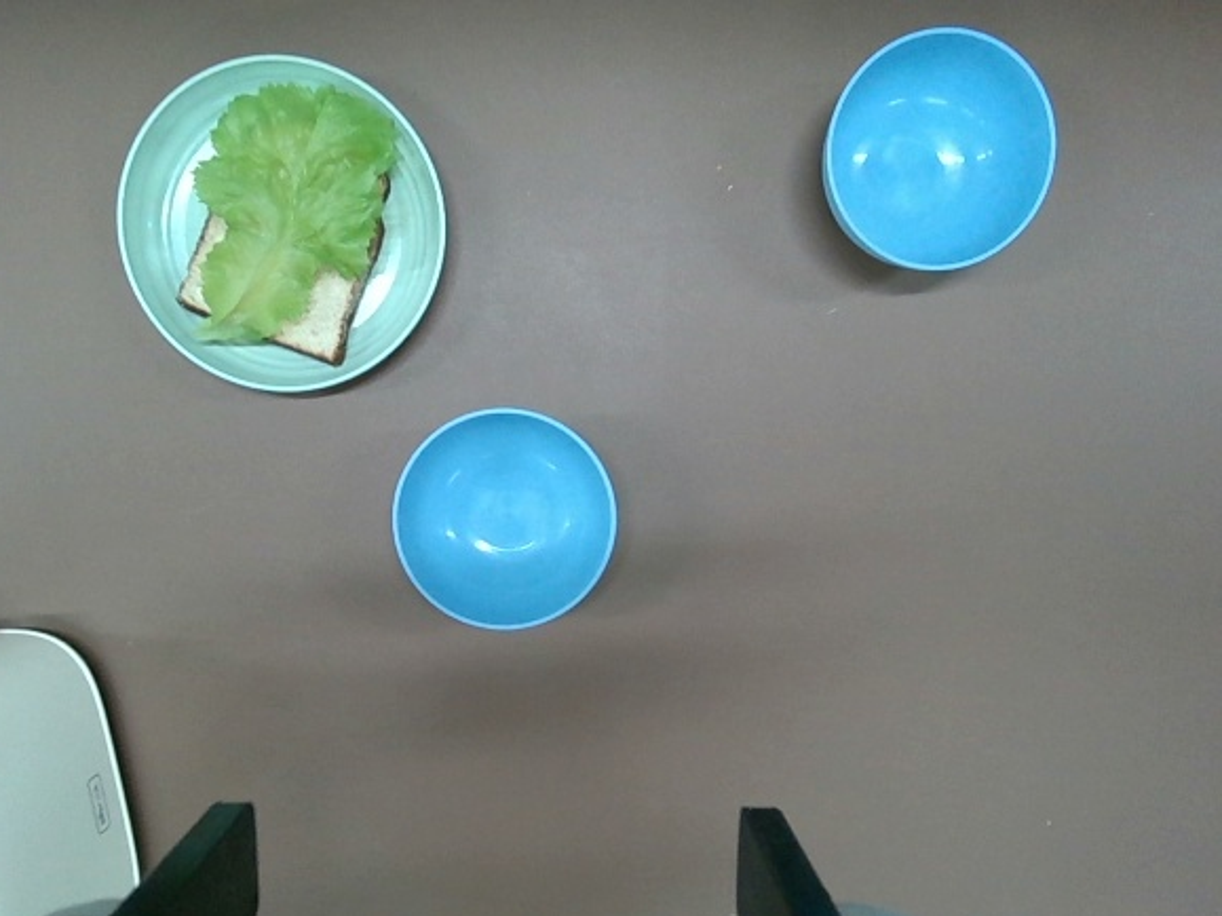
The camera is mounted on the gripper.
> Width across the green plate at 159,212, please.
0.20 m
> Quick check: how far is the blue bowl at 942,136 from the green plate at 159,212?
0.49 m
